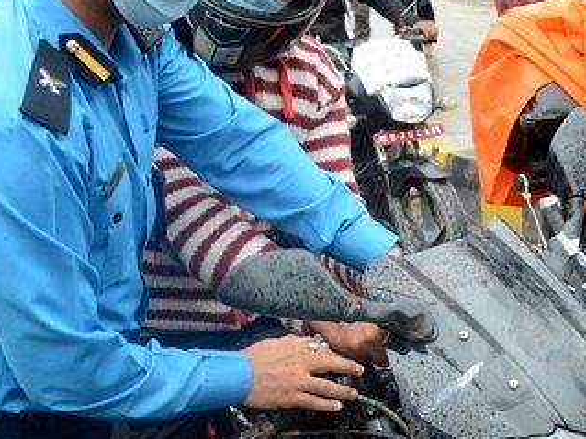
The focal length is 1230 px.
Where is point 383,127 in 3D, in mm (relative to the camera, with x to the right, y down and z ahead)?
(411, -419, 5609)

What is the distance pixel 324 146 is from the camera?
105 inches

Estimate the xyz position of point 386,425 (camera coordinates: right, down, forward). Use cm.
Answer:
(14, 30, 179)

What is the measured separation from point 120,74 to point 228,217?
21.5 inches

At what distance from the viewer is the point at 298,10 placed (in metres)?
2.47

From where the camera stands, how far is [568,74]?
142 inches

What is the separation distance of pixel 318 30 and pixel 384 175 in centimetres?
253

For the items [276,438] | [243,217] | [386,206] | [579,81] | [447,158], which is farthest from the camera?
[447,158]

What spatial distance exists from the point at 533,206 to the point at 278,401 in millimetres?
1308

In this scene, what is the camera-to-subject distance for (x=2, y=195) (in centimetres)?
164

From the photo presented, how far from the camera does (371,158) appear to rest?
226 inches

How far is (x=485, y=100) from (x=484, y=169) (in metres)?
0.22

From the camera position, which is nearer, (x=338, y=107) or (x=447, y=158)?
(x=338, y=107)

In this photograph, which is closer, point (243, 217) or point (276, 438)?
point (276, 438)

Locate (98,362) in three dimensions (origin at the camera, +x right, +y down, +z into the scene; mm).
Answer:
(-260, 192, 1700)

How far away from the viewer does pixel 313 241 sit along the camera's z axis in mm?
2180

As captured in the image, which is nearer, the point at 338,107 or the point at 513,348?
the point at 513,348

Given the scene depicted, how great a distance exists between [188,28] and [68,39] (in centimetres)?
63

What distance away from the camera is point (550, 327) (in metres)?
1.78

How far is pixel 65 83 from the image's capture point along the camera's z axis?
1.74 metres

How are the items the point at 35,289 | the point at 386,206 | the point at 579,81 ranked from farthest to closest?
the point at 386,206 → the point at 579,81 → the point at 35,289

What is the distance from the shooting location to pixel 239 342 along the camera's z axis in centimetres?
246

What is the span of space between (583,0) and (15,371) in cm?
257
